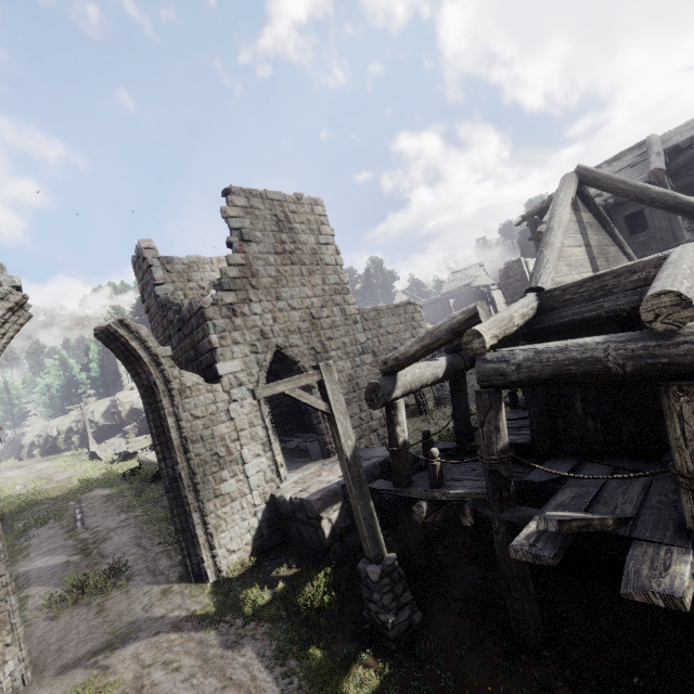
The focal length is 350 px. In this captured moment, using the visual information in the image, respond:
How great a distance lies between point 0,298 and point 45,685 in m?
7.44

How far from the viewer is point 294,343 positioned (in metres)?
11.7

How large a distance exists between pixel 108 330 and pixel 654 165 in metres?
20.9

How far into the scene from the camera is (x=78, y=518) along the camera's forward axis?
48.9 feet

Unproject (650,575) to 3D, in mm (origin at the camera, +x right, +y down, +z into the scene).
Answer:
(2972, 2238, 3402)

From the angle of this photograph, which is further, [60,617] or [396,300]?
[396,300]

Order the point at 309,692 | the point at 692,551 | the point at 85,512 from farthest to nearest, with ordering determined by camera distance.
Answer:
the point at 85,512, the point at 309,692, the point at 692,551

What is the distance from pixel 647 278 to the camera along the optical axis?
17.4 ft

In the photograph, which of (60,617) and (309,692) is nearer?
(309,692)

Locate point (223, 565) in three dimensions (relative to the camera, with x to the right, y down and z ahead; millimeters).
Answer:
(-3128, 5554, 8820)

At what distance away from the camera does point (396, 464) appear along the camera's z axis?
7.12 m

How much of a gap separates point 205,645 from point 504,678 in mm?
5186

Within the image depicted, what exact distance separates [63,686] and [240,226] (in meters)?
11.4

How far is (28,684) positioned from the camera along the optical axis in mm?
6453

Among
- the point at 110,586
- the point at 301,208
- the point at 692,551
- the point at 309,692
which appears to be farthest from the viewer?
the point at 301,208

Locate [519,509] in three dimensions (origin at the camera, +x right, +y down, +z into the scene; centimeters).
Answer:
(253, 237, 508)

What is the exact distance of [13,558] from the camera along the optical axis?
12.3m

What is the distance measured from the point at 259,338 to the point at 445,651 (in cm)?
860

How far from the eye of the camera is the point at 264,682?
17.9ft

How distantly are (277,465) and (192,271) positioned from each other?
10207 mm

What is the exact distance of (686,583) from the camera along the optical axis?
3.20 m

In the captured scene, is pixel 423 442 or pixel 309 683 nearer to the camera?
pixel 309 683

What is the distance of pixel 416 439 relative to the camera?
14820 millimetres
